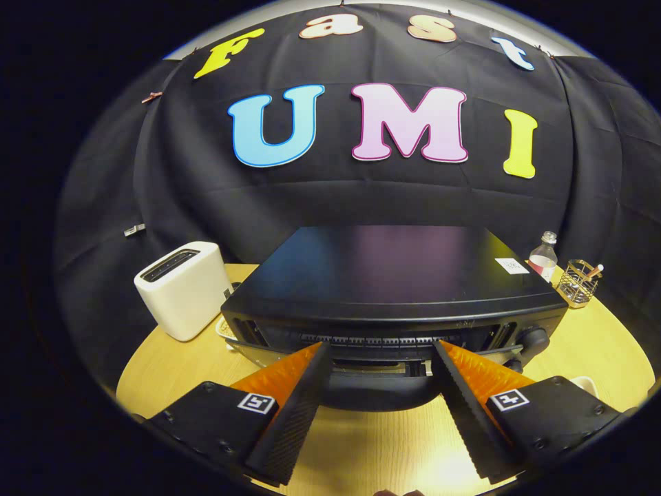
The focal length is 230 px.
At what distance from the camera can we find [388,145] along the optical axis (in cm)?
60.2

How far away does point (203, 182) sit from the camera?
682mm

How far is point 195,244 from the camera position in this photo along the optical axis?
475 mm

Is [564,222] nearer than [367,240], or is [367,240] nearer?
[367,240]

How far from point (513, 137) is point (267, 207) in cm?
90.7

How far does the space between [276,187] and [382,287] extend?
0.599 metres

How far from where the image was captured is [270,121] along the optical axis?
0.601 meters

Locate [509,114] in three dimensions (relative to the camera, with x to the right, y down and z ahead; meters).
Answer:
(0.586, -0.575, 0.469)

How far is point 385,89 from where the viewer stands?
52.2cm

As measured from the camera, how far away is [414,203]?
2.164ft

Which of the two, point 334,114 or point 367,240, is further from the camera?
point 334,114

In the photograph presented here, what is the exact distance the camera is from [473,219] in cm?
65.3

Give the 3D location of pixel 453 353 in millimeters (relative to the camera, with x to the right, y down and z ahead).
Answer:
(71, 74, 107)

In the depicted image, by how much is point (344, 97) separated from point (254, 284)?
66.9 cm

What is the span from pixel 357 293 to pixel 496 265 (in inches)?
6.16

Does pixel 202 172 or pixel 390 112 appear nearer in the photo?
pixel 390 112

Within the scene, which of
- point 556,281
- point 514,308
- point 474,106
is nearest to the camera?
point 514,308

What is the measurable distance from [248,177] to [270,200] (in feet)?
0.388

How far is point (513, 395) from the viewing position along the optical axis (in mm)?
46

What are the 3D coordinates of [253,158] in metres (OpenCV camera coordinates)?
(-0.263, -0.326, 0.652)

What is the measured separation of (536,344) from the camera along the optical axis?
4.80 inches

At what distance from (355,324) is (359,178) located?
0.584 metres

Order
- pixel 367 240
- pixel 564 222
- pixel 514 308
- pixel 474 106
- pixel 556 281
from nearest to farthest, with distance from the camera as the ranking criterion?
pixel 514 308 → pixel 367 240 → pixel 556 281 → pixel 474 106 → pixel 564 222
